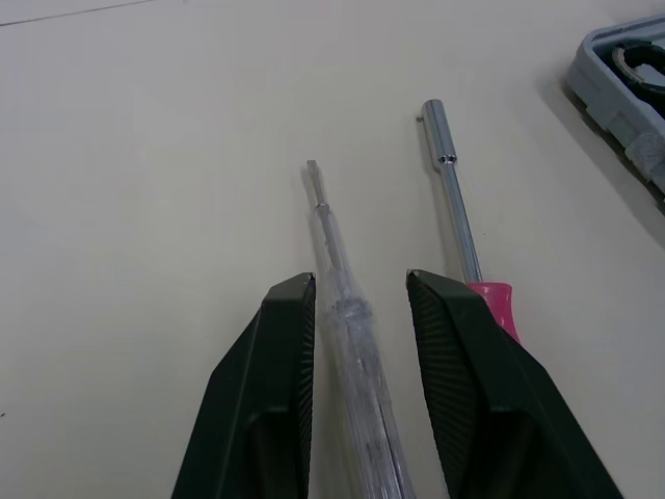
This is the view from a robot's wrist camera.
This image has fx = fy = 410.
Q: Estimate depth: point 276,184. No need to be exact.
A: 6 inches
Q: Camera distance of point 441,266? No need to be exact.
A: 6 inches
Q: Can you tell how far point 439,240 is from the camera? No need to be exact.
A: 6 inches
Q: is point 369,164 closer than 3.5 inches to the camera
Yes or no?
A: no
Q: How much farther off is point 599,92 than point 407,247? No need to be exact.
A: 1 inch
Q: 1.9 inches: is point 390,437 farther than that from the camera? Yes or no?
A: yes
